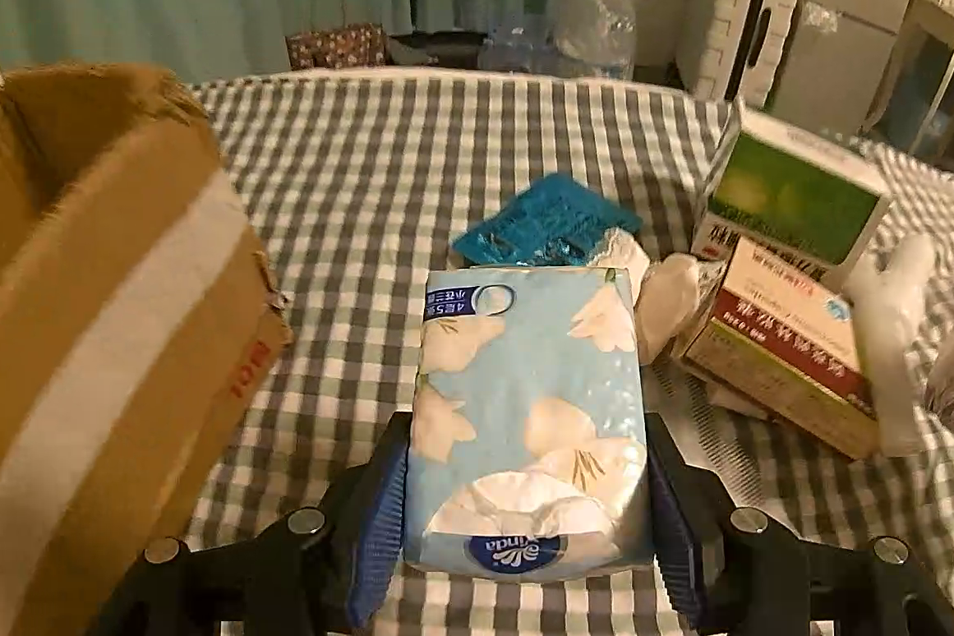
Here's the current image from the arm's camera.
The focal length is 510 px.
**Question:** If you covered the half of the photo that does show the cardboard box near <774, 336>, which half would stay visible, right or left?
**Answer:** left

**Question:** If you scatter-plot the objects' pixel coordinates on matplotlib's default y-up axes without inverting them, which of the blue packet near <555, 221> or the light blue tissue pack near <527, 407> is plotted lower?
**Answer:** the blue packet

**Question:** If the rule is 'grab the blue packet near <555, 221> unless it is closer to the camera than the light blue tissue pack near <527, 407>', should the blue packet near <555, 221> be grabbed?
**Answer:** yes

